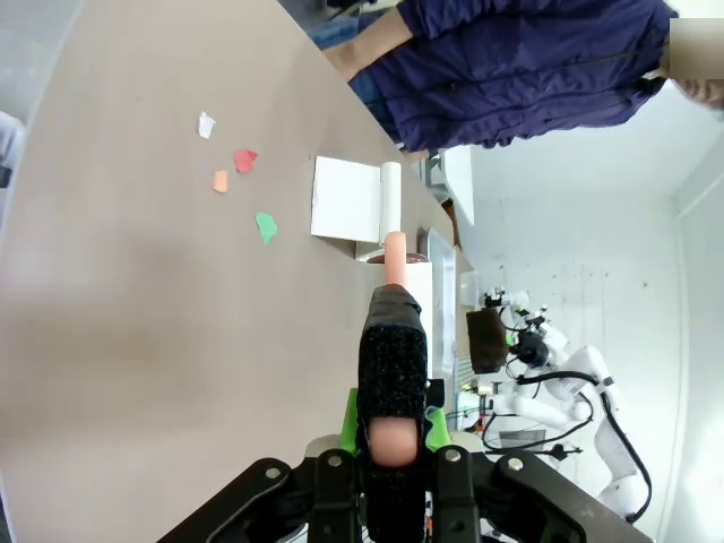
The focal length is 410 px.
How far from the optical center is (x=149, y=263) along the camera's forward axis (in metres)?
0.269

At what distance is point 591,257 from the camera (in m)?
3.343

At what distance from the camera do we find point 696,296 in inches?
105.20

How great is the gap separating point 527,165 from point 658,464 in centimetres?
303.4

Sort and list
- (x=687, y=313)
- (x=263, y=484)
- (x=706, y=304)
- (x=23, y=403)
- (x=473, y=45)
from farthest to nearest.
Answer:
(x=687, y=313) > (x=706, y=304) > (x=473, y=45) > (x=23, y=403) > (x=263, y=484)

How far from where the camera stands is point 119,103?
23.7cm

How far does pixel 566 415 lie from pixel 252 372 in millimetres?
1975

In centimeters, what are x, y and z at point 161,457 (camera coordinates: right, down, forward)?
(-15.2, 13.6, 26.3)

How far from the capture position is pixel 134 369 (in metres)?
0.251

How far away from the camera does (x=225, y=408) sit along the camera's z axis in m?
0.335

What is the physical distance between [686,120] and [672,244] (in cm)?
142.2

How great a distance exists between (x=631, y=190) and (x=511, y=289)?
147.6cm

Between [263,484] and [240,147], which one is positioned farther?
[240,147]

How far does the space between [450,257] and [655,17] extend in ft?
2.743

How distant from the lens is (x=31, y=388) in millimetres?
176

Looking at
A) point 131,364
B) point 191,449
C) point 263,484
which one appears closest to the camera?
point 263,484

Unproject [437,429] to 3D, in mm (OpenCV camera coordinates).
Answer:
(23, 46, 117)

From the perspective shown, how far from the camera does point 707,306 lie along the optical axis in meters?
2.473

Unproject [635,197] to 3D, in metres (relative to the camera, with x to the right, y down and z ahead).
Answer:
(2.532, -0.745, 3.168)

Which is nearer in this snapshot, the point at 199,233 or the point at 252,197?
the point at 199,233

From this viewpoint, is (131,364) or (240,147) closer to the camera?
(131,364)

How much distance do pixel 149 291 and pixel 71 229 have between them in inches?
3.02

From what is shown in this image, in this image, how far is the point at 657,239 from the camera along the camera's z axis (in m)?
3.067
